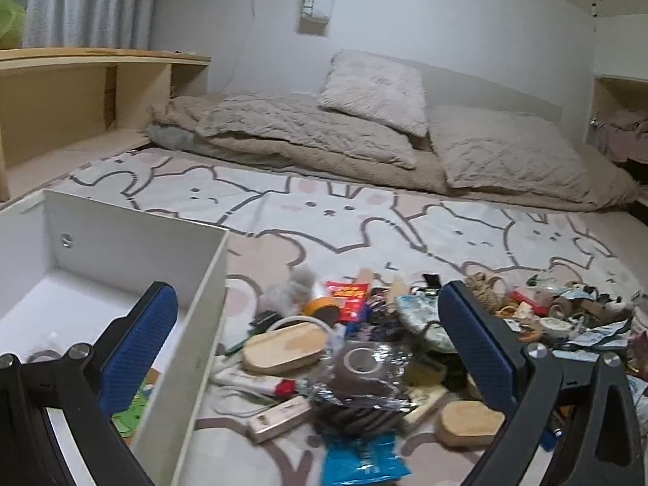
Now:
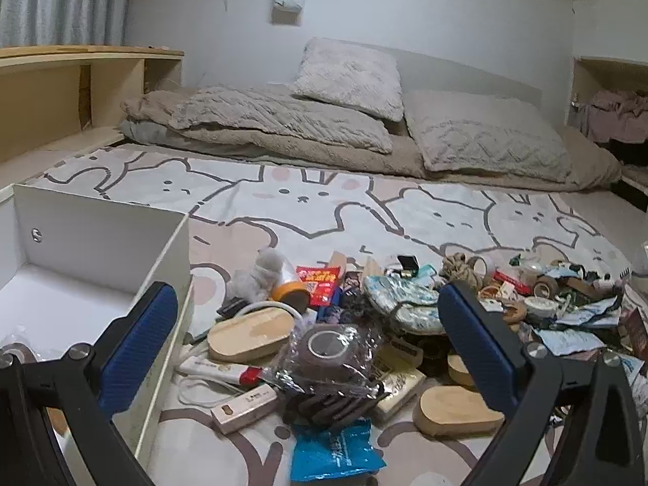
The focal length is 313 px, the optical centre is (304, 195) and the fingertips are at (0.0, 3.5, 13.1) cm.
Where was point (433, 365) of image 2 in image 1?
[454, 380]
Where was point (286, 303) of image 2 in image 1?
[319, 318]
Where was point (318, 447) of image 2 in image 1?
[348, 455]
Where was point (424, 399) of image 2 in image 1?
[445, 412]
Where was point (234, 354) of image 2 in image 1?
[269, 367]
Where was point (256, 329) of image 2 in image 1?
[291, 343]
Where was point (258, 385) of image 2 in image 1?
[292, 396]
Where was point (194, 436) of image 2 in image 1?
[229, 443]
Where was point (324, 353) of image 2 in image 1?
[360, 369]
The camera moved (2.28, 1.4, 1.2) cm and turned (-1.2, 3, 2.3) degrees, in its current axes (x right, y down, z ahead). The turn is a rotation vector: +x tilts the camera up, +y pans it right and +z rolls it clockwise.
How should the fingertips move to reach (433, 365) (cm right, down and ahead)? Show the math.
Same point in image 1: (454, 380)
Lens distortion: too large to triangulate
Depth ~ 26.4 cm
Right of the camera ~ 13.0 cm
Down from the camera ~ 17.2 cm
Offset = (right, down, depth) - fingertips = (13.0, 17.2, 26.4) - (0.0, 3.5, 13.1) = (13.0, 13.7, 13.3) cm
If I closed now, would that point be between the fingertips? no
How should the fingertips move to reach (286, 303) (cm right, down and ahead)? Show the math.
Same point in image 1: (319, 318)
Lens distortion: too large to triangulate
Depth ~ 33.4 cm
Right of the camera ~ -2.0 cm
Down from the camera ~ 12.0 cm
Offset = (right, down, depth) - fingertips = (-2.0, 12.0, 33.4) - (0.0, 3.5, 13.1) = (-2.0, 8.5, 20.3) cm
If I closed now, would that point be between the fingertips? no
